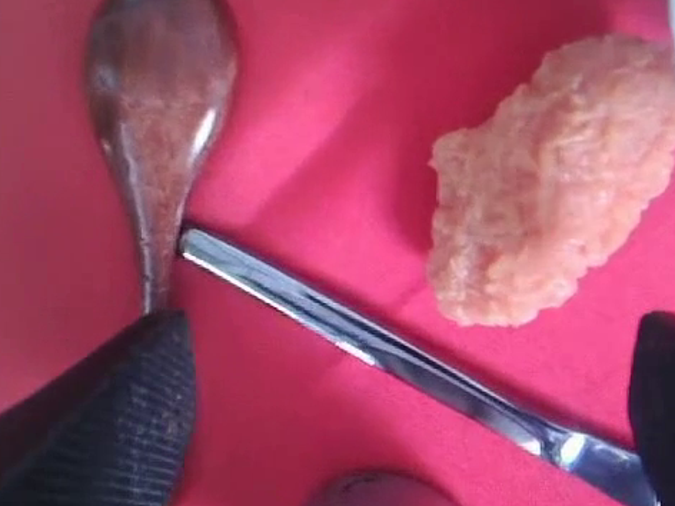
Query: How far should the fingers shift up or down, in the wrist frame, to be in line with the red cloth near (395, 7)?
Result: Up by 0.051 meters.
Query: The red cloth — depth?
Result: 0.163 meters.
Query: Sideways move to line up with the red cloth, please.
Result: Left by 0.004 meters.
